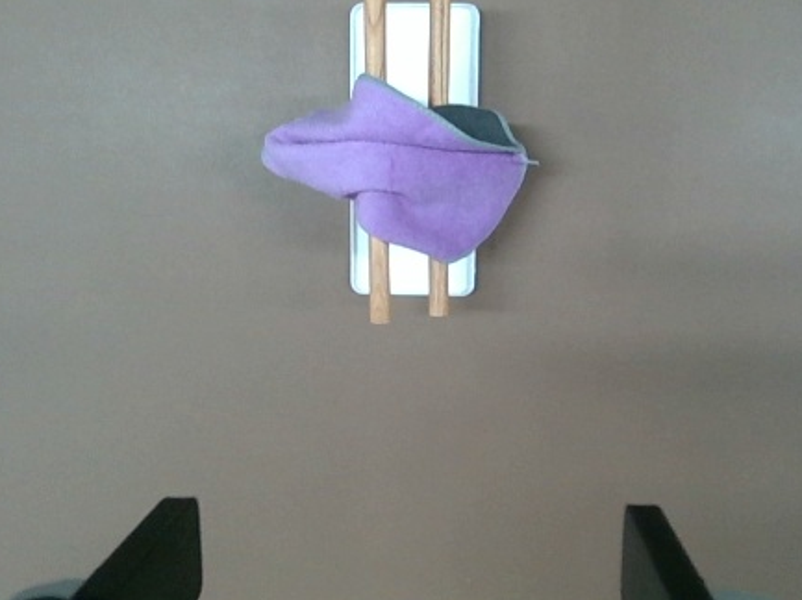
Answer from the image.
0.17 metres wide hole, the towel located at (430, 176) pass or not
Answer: Yes
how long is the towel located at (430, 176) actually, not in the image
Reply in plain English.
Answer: Measured end to end, the towel located at (430, 176) is approximately 16.5 centimetres.
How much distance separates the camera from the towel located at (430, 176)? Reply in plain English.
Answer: Relative to the camera, the towel located at (430, 176) sits at a depth of 48.8 centimetres.
